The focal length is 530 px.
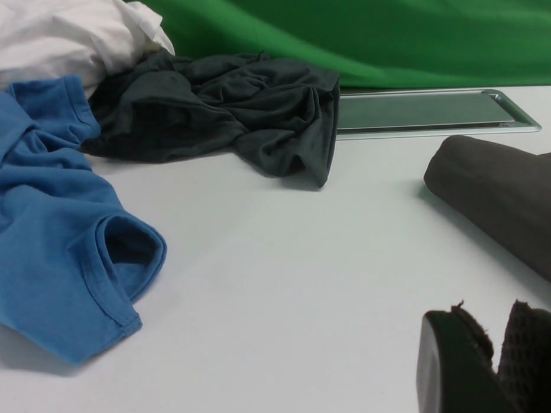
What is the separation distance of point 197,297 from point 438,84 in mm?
442

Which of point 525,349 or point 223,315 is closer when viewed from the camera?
point 525,349

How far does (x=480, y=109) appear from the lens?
0.602 m

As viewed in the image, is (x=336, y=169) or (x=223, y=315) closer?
(x=223, y=315)

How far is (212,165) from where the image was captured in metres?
0.507

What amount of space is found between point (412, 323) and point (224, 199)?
0.646 ft

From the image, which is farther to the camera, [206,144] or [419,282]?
[206,144]

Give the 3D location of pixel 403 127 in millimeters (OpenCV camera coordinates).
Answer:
(136, -84, 566)

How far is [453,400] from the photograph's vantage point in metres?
0.084

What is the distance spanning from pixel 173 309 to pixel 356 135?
0.292 meters

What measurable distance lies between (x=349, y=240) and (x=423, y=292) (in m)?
0.072

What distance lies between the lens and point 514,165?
406 mm

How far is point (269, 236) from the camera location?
41.2 cm

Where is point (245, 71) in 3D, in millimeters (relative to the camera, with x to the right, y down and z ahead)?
(-32, -142, 565)

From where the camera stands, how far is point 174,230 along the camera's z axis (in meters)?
0.421

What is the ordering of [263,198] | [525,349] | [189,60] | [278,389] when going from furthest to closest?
[189,60] > [263,198] > [278,389] > [525,349]

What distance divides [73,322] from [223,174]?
21.7 centimetres

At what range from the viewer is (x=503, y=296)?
0.350 metres

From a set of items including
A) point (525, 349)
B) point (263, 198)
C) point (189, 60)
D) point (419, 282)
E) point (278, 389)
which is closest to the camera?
point (525, 349)

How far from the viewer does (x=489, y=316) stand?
1.098ft

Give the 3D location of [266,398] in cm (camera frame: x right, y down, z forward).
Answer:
(-0.5, 10.4, 28.9)

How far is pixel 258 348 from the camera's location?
31.8cm

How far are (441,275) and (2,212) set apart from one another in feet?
1.009
